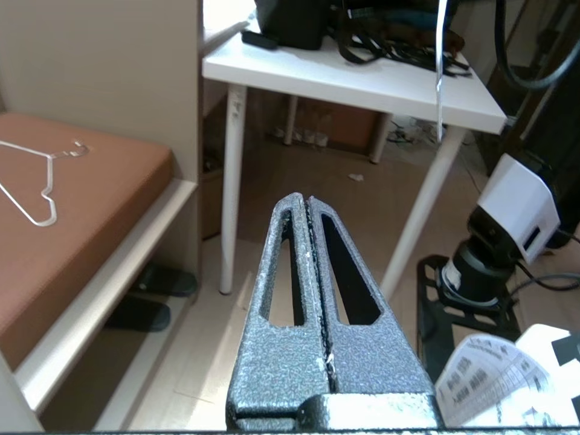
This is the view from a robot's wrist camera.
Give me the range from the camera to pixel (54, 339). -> About 0.565 meters
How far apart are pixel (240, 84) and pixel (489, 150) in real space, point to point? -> About 1.947 meters
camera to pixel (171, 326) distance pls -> About 1.030 meters
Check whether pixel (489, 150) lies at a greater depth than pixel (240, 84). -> Yes
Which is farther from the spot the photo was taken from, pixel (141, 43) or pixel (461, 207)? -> Pixel (461, 207)
